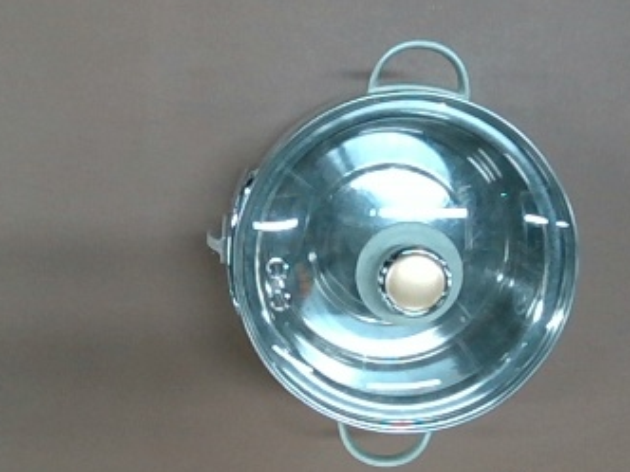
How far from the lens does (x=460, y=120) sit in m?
0.509

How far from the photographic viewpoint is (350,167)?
1.853 ft

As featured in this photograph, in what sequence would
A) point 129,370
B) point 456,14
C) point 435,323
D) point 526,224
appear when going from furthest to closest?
point 129,370
point 456,14
point 435,323
point 526,224

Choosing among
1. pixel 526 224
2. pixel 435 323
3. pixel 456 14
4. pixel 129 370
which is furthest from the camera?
pixel 129 370

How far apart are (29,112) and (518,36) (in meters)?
0.423

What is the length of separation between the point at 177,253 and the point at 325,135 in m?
0.200

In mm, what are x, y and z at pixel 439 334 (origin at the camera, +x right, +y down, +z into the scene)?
(98, 78, 579)

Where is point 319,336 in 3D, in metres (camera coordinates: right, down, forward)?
(0.004, 0.077, 0.568)

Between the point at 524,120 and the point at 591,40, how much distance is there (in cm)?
8.7

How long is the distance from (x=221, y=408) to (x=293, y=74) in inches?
11.90

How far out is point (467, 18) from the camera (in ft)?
2.027

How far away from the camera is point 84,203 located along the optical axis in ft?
2.093

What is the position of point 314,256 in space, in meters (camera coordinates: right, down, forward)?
(-0.001, 0.016, 0.571)

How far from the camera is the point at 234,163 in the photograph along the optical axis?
634 mm

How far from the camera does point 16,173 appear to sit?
63.4cm

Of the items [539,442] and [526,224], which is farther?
[539,442]

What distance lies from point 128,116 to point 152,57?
5.4 centimetres

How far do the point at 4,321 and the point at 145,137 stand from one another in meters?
0.207

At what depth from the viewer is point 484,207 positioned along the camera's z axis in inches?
21.76

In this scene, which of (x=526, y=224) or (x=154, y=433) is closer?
(x=526, y=224)

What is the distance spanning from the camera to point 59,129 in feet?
2.065

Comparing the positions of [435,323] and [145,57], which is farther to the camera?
[145,57]

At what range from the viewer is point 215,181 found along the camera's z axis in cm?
63.6
